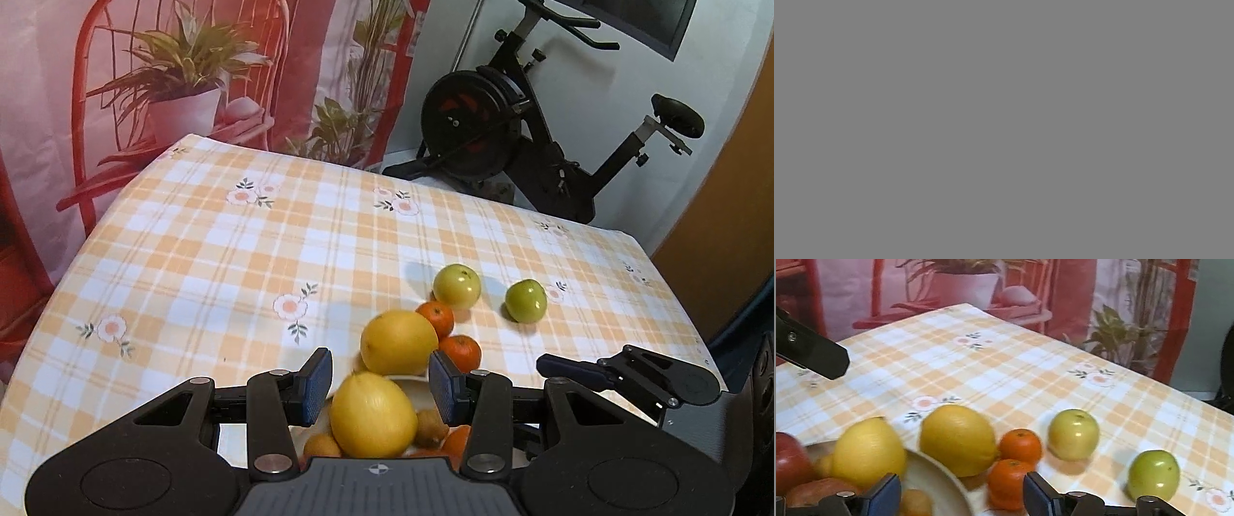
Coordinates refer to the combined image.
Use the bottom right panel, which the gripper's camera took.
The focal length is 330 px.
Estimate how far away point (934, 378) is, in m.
0.405
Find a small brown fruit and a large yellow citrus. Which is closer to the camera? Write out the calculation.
Small brown fruit: pixel (914, 503), depth ≈ 20.8 cm
Large yellow citrus: pixel (958, 440), depth ≈ 24.4 cm
Compare the depths: 20.8 < 24.4
Closer to the camera: small brown fruit
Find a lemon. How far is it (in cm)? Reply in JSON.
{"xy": [869, 455], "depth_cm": 21.2}
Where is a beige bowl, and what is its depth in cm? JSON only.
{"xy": [953, 490], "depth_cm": 22.4}
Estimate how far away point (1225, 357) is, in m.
1.079
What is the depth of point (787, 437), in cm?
21.5
